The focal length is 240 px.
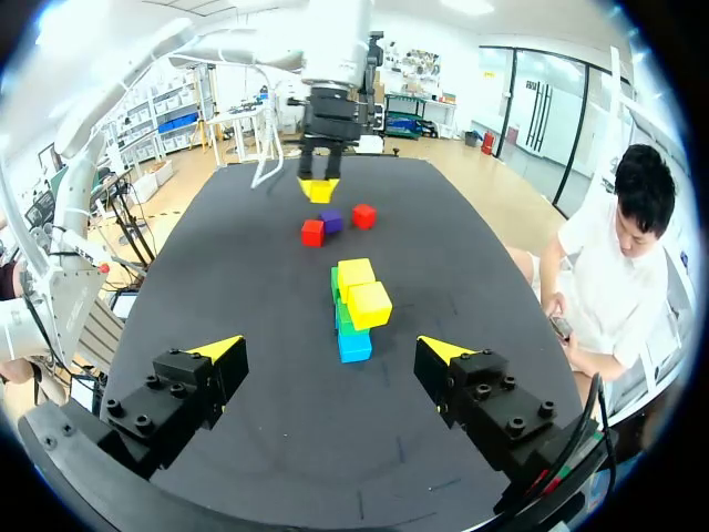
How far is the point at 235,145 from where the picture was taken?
315.5 cm

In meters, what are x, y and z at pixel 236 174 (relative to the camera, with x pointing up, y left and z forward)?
(0.237, 0.292, 0.590)

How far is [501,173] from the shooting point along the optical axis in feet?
9.134

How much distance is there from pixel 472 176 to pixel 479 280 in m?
2.887

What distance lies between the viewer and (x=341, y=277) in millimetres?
216

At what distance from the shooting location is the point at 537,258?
0.588 meters

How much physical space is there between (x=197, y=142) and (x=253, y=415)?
470.0cm

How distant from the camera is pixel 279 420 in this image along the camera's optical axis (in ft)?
0.616

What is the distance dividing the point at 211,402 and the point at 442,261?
1.188ft

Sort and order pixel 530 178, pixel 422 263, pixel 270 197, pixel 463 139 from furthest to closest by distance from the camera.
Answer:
pixel 463 139
pixel 530 178
pixel 270 197
pixel 422 263

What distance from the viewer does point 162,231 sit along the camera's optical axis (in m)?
1.664

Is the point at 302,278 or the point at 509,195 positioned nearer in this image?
the point at 302,278

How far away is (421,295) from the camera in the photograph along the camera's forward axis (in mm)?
305

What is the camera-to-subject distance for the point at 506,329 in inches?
10.04

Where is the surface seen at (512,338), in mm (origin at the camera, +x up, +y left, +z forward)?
(-111, -238, 244)

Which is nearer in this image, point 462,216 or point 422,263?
point 422,263

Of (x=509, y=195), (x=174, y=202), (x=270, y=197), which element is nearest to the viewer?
(x=270, y=197)

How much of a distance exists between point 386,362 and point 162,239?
2.065m

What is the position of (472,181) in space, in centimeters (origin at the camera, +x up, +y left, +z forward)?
(94.5, -163.0, 244.0)

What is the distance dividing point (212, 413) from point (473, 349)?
28.3 centimetres

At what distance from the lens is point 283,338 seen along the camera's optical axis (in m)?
0.259

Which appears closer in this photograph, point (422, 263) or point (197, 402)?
point (197, 402)

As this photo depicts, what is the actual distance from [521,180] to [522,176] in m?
0.202
